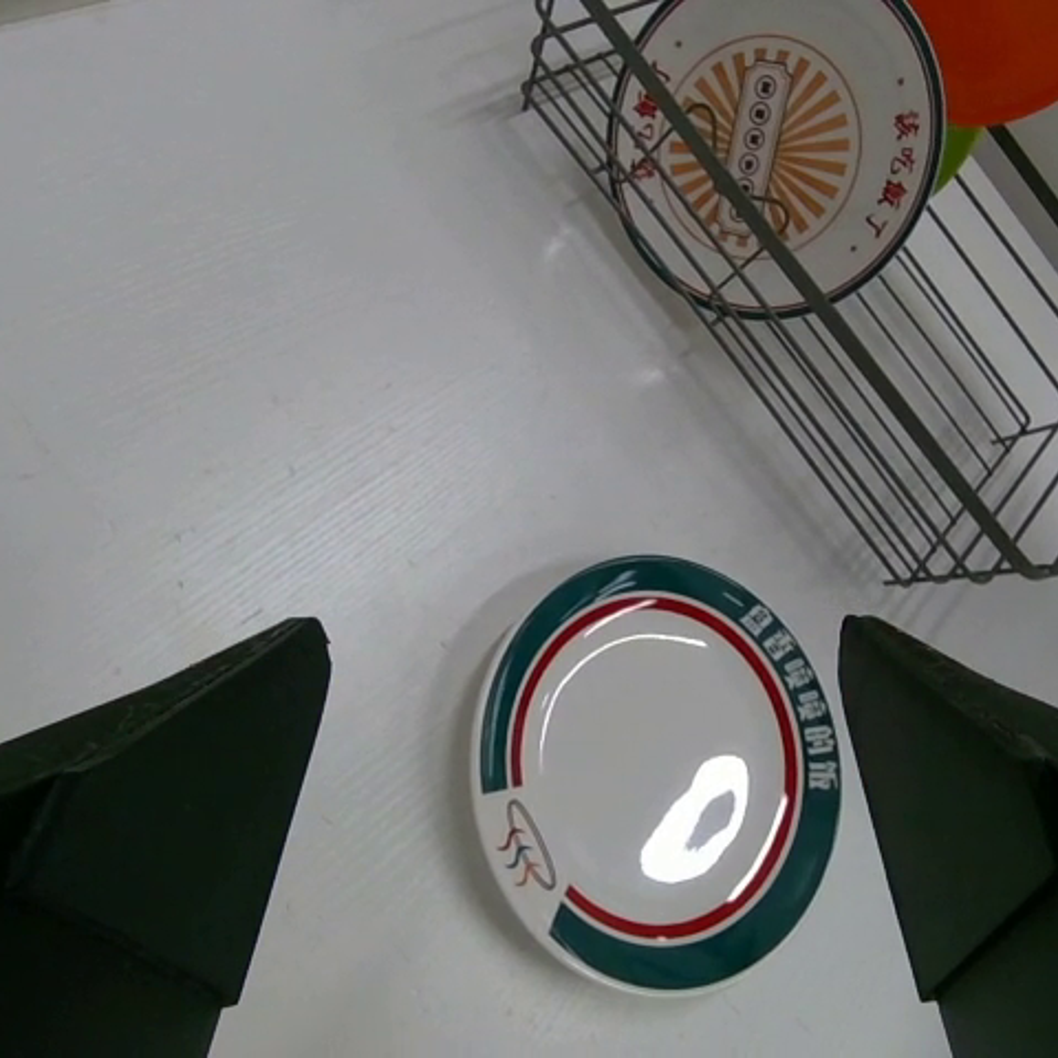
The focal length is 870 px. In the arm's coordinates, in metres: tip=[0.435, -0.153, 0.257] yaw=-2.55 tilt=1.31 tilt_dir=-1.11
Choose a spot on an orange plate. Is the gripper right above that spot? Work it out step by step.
Orange plate: pixel (1012, 56)
Where the gripper would land: (332, 780)
Gap right in the image ≈ 0.263 m
Gap up in the image ≈ 0.350 m
Image right, in the arm's axes = (cos(yaw), sin(yaw)) = (cos(-2.55), sin(-2.55)) = (-0.830, -0.558)
Image up, in the arm's axes = (-sin(yaw), cos(yaw)) = (0.558, -0.830)
Move = gap right × image right + gap up × image up = 0.263 × (-0.830, -0.558) + 0.350 × (0.558, -0.830) = (-0.023, -0.437) m
Target = tip + move = (0.435, -0.153) + (-0.023, -0.437) = (0.412, -0.590) m
Distance to move = √((-0.023)² + (-0.437)²) = 0.438 m
Lined up (within 0.02 m)? 0.438 ≥ 0.02, so no
